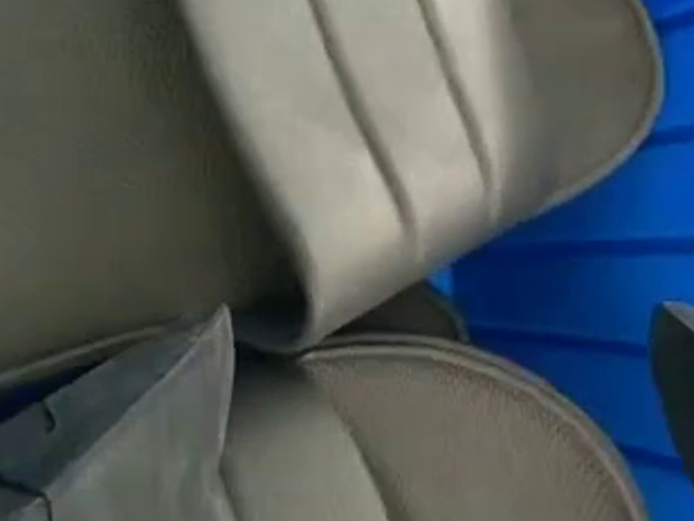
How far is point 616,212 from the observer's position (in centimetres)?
21.4

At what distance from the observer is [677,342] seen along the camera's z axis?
0.098 metres

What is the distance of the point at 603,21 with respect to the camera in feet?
0.628

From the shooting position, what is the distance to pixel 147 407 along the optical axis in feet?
0.251

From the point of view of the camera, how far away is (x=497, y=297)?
10.35 inches

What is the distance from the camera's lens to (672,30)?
0.188 metres

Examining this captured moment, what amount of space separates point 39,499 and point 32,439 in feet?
0.036

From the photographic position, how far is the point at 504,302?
0.260 metres

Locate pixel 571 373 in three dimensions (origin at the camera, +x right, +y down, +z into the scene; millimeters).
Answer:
(73, 36, 235)

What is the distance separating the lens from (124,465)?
0.072 metres

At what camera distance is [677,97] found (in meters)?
0.191

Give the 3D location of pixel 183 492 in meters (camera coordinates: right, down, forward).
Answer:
(-0.019, 0.027, 0.088)

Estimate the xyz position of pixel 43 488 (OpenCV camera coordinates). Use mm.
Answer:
(-24, 18, 60)

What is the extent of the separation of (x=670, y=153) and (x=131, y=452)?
0.171 metres
